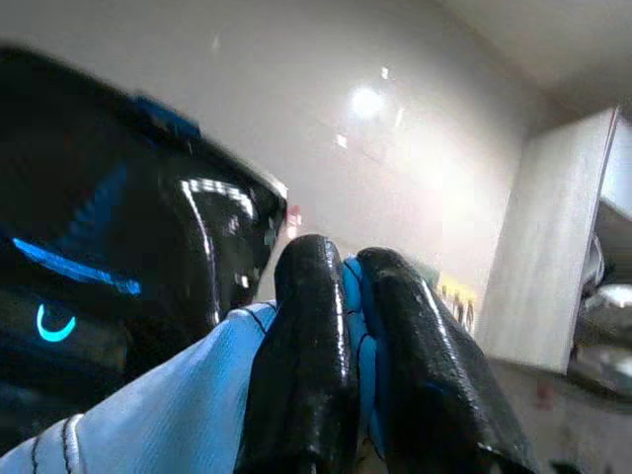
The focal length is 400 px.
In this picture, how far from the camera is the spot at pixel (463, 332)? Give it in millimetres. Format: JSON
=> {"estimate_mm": 66}
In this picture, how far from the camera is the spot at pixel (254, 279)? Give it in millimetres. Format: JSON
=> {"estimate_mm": 637}
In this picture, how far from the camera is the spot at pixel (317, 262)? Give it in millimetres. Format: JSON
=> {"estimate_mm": 76}
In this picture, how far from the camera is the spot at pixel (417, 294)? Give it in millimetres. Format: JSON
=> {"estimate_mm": 69}
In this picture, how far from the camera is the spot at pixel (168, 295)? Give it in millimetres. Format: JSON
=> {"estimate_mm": 544}
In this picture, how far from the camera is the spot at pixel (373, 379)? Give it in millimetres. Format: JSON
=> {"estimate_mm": 64}
